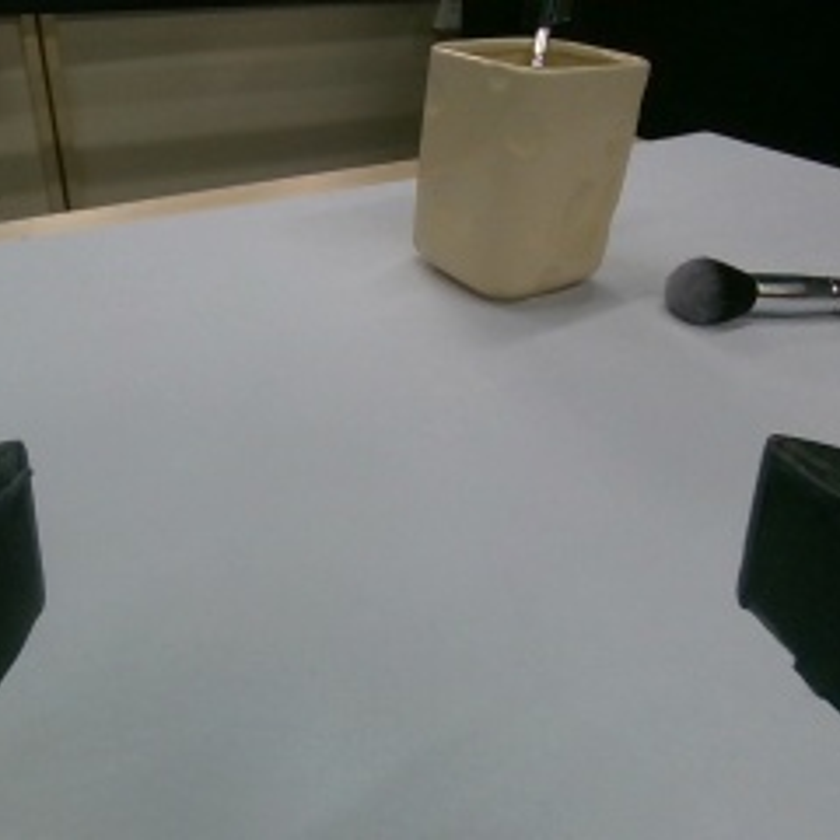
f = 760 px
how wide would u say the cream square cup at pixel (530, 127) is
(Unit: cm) About 9.4 cm.
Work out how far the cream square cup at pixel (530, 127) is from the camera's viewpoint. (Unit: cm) About 32.3 cm.
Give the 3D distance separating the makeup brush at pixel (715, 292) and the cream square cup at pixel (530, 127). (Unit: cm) About 11.9 cm.
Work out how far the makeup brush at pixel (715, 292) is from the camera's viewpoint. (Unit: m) About 0.354 m.
